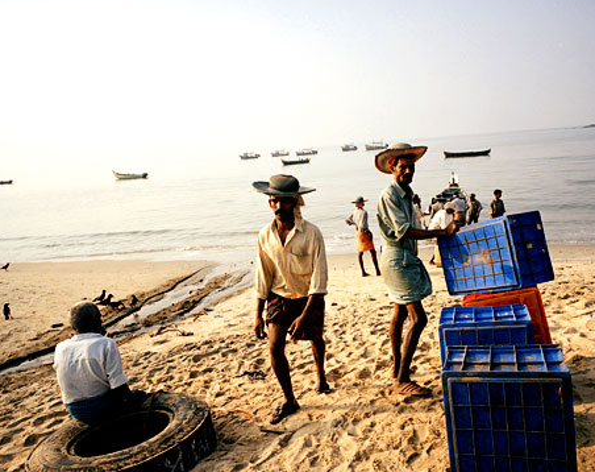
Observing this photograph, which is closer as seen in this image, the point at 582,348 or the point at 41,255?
the point at 582,348

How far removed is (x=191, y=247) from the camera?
2059cm

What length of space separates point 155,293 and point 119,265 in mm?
6326

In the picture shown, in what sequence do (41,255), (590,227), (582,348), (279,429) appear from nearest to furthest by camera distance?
(279,429) → (582,348) → (590,227) → (41,255)

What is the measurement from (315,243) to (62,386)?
242 cm

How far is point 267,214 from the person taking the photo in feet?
100

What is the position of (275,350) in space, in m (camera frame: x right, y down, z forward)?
(-0.20, 1.07, 4.12)

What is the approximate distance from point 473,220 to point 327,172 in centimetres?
6054

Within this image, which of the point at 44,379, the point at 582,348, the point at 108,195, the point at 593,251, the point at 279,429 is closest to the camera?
the point at 279,429

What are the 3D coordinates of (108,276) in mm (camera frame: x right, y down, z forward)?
(-6138, 1338, 14862)

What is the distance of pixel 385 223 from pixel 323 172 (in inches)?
2831

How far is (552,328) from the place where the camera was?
546cm

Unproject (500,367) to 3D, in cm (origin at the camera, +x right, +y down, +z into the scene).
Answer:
(120, 77, 248)

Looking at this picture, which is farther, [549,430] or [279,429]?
[279,429]

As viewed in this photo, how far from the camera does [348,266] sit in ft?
43.1

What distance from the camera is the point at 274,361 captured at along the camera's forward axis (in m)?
4.13

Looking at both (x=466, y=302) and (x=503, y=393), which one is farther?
(x=466, y=302)

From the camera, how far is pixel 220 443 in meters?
3.92

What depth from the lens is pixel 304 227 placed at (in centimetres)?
405

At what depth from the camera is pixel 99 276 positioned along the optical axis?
1501 cm

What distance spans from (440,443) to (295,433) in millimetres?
1279

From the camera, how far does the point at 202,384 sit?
5396 mm

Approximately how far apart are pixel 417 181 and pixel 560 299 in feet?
122
